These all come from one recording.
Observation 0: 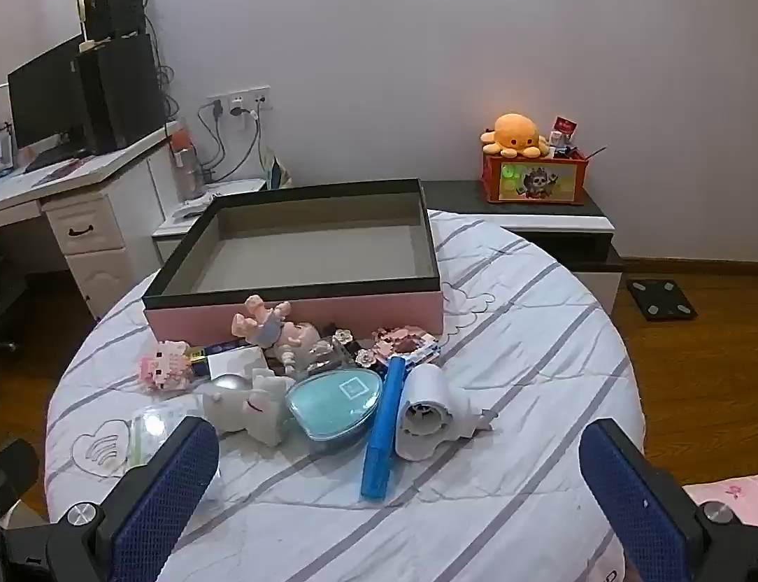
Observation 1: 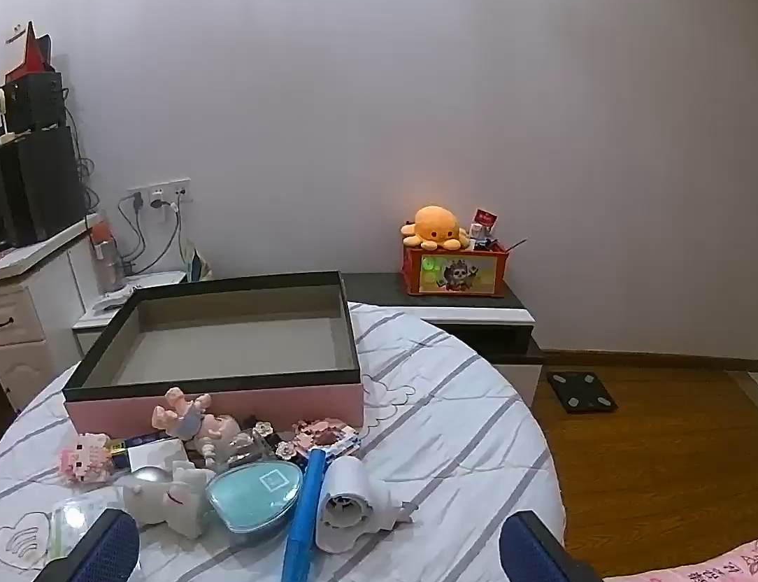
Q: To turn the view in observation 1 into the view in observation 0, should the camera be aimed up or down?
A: Down
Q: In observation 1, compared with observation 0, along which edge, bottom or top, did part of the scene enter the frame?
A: Top
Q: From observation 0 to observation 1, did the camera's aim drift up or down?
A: Up
